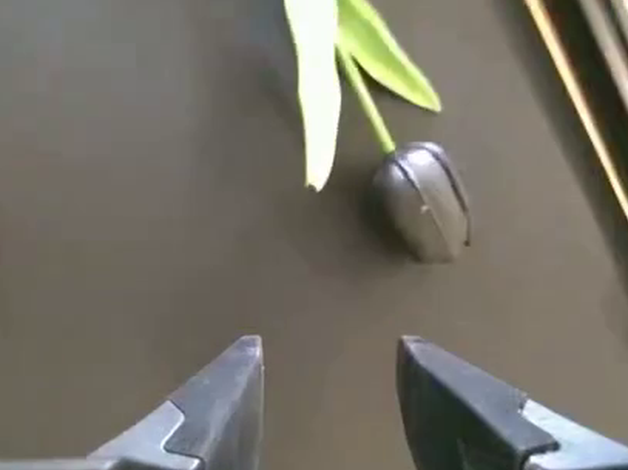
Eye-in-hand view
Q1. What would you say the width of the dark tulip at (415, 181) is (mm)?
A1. 31 millimeters

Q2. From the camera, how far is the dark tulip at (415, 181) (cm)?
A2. 18.0 centimeters

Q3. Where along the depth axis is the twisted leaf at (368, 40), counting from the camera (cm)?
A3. 19.2 centimeters

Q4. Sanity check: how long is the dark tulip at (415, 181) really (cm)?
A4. 4.8 centimeters

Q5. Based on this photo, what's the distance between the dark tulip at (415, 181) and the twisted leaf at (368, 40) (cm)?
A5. 5.9 centimeters

